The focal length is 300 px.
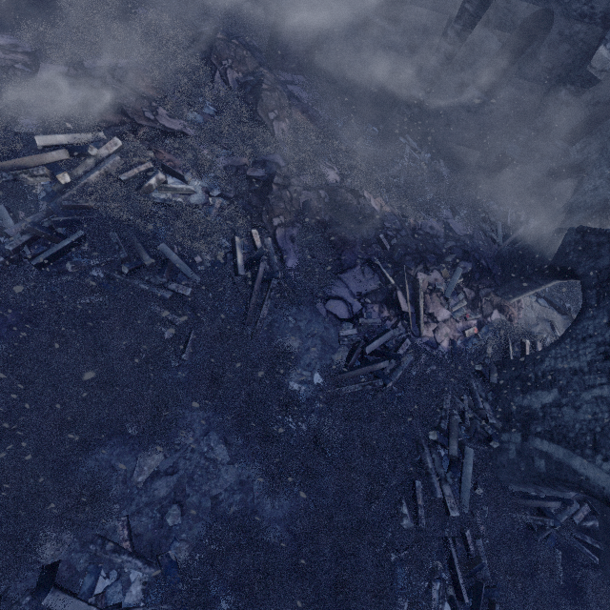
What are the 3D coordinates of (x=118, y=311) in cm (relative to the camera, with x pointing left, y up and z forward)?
(387, -13, 633)

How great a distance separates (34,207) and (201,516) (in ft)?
24.1

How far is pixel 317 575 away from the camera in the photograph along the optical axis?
18.3ft

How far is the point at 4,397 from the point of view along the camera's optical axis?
5.08 meters

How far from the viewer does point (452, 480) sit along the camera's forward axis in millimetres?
7020

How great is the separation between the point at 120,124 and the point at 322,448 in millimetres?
9571

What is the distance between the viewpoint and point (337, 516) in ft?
20.4

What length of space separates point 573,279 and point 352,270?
22.1 ft

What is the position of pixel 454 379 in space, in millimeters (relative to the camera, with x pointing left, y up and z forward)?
(-4222, -2118, 8633)

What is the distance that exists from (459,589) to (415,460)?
250cm

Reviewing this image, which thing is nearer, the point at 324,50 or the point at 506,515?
the point at 506,515

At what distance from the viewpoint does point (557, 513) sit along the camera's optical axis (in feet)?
27.0

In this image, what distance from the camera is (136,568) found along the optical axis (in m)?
4.95

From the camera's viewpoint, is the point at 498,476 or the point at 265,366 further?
the point at 498,476

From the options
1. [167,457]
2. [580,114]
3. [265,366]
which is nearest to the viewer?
[167,457]

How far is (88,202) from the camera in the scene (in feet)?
22.6

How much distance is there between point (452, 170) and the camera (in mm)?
13203

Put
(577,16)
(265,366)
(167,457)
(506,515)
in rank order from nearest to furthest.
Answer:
1. (167,457)
2. (265,366)
3. (506,515)
4. (577,16)

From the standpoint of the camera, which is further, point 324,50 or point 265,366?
point 324,50

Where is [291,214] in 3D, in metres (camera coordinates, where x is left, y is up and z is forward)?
(0.40, 2.60, 8.80)

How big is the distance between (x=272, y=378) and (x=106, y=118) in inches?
310

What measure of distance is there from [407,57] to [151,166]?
998cm

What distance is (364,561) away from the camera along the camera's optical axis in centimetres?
618
